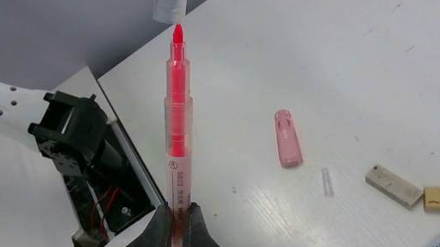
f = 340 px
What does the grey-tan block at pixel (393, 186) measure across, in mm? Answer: Close to 24 mm.
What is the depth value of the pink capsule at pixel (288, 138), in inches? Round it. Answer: Looks like 17 in.
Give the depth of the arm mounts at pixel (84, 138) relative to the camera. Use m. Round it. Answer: The arm mounts at pixel (84, 138) sits about 0.40 m away.
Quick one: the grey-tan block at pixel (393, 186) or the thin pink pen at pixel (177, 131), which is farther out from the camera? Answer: The grey-tan block lies farther out.
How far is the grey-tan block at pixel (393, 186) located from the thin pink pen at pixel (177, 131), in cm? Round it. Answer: It comes to 32 cm.
